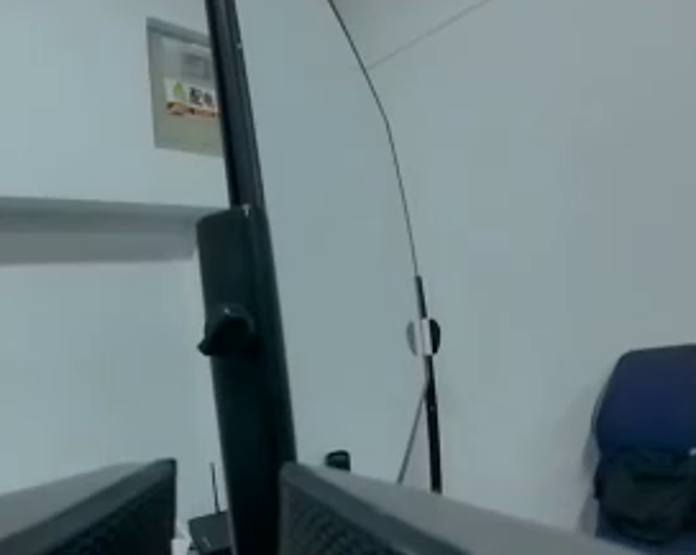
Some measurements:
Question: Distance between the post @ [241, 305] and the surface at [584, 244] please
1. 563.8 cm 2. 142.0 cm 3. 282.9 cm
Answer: 2

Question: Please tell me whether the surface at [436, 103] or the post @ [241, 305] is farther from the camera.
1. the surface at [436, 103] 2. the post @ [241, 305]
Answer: 1

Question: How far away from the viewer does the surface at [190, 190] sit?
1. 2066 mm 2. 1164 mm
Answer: 2

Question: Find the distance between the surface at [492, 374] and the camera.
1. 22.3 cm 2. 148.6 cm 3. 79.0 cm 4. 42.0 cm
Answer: 2

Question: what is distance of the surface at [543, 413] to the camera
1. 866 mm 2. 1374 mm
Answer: 2

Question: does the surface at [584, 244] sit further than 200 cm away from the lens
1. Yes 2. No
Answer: 2

